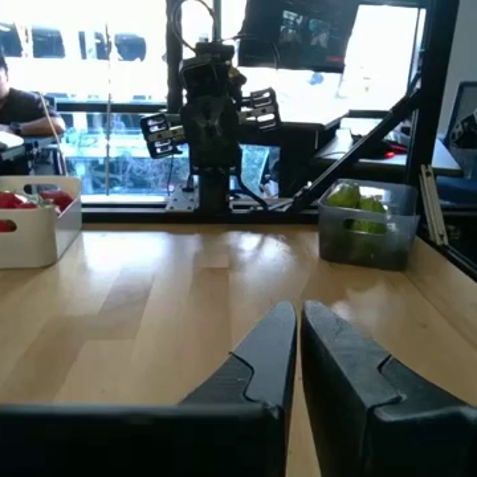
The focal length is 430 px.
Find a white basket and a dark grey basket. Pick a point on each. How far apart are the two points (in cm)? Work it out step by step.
White basket: at (28, 247), depth ≈ 55.6 cm
Dark grey basket: at (379, 251), depth ≈ 59.7 cm
Offset in the image plane ≈ 46.8 cm
Depth offset = 59.7 - 55.6 = 4.1 cm
Distance = √(offset in the image plane² + depth offset²) = √(46.8² + 4.1²) = 47.0 cm
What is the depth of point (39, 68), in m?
3.23
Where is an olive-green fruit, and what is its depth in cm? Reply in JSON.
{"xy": [343, 198], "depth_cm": 65.7}
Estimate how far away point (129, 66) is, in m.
3.30
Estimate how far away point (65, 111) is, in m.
3.35
